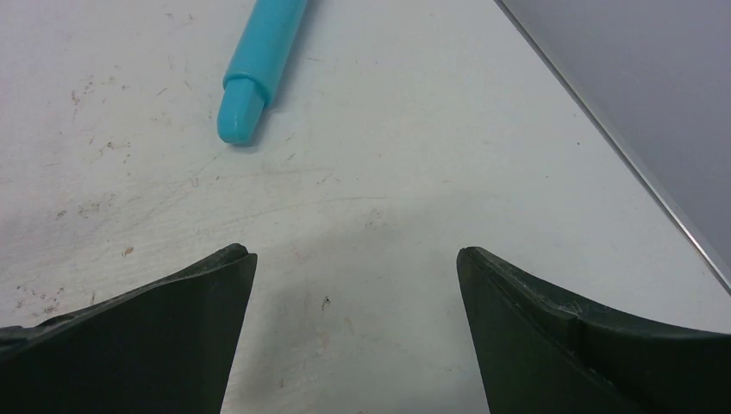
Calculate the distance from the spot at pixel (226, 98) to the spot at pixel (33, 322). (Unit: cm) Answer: 14.6 cm
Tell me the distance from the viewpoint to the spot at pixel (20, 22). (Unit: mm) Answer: 270 mm
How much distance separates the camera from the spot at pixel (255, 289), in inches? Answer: 7.4 in
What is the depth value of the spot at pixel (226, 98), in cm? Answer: 22.0 cm
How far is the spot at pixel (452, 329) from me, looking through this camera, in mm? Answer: 186 mm
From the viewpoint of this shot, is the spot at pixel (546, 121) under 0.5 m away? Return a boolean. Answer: True
